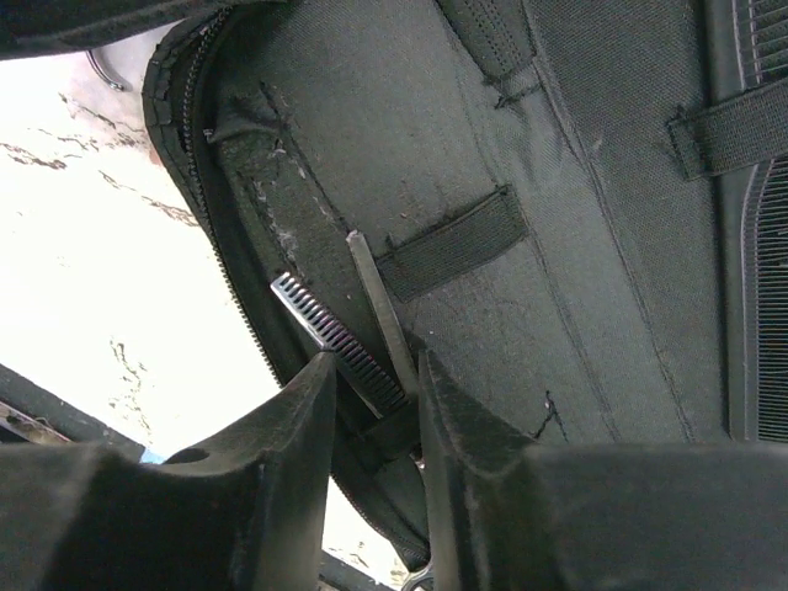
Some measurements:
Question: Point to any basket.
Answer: Not in view

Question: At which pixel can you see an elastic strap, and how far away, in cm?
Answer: (456, 240), 14.2 centimeters

